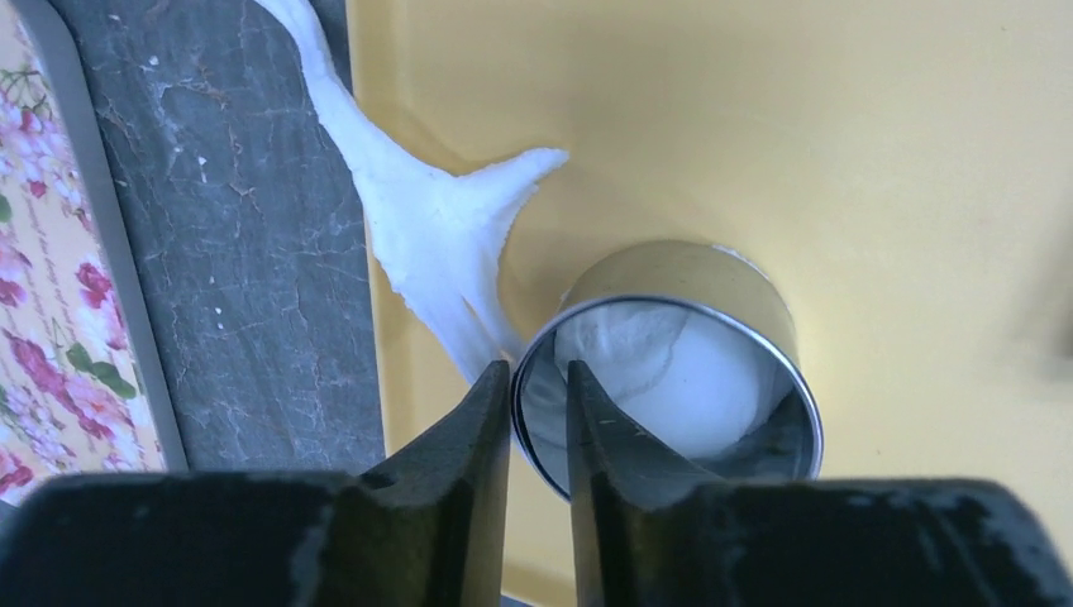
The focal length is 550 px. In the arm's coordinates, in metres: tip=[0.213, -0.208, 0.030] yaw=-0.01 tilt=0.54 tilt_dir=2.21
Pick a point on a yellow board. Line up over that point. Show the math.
Yellow board: pixel (833, 135)
Where the gripper would land: (538, 373)
Gap right in the picture ≈ 0.062 m
Gap up in the picture ≈ 0.063 m
Picture right, in the arm's axes = (cos(yaw), sin(yaw)) = (cos(-0.01), sin(-0.01)) = (1.000, -0.010)
Picture up, in the arm's axes = (-sin(yaw), cos(yaw)) = (0.010, 1.000)
Move = gap right × picture right + gap up × picture up = 0.062 × (1.000, -0.010) + 0.063 × (0.010, 1.000) = (0.063, 0.062) m
New position = tip + move = (0.213, -0.208) + (0.063, 0.062) = (0.276, -0.146) m
Distance to move = √(0.063² + 0.062²) = 0.088 m
Lined up already (within 0.02 m)? 0.088 ≥ 0.02, so no
